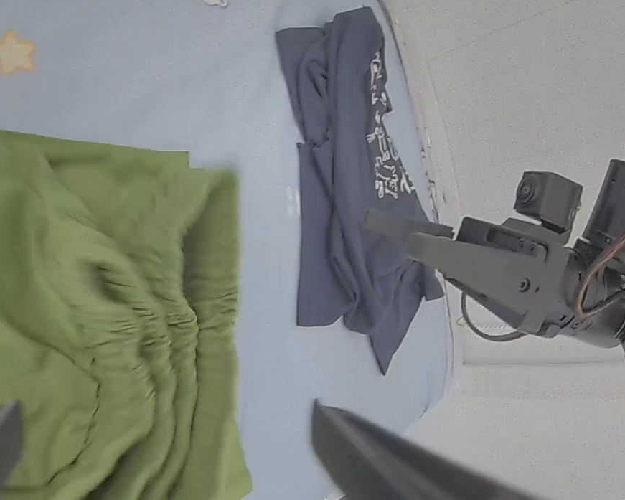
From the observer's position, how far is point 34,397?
0.533 ft

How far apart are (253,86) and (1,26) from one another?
25.3 cm

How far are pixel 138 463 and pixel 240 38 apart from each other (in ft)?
1.339

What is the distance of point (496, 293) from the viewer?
18.5 cm

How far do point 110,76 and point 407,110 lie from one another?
24.54 inches

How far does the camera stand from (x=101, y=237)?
205 mm

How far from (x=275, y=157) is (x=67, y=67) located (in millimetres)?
223

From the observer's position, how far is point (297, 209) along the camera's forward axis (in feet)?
1.304

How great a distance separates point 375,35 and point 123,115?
0.423 metres

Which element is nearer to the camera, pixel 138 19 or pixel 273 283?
pixel 138 19

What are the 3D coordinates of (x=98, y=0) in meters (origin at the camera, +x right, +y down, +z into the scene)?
(-0.160, -0.211, 0.231)

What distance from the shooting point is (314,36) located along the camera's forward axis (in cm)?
48.0

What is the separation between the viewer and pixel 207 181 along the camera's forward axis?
0.281m

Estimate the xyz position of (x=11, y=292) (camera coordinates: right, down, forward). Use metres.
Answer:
(-0.160, 0.027, 0.157)

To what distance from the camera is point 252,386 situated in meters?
0.320

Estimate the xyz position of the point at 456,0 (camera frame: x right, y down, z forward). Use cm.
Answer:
(34.2, -50.3, 71.5)

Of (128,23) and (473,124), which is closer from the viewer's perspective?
(128,23)

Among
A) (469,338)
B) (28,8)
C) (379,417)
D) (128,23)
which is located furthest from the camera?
(469,338)

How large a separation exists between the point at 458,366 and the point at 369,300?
40.8 centimetres

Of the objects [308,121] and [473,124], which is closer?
[308,121]

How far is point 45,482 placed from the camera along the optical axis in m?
0.157

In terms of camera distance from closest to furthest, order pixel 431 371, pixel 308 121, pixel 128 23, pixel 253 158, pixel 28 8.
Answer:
pixel 28 8 → pixel 128 23 → pixel 253 158 → pixel 308 121 → pixel 431 371

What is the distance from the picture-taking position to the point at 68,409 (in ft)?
0.584
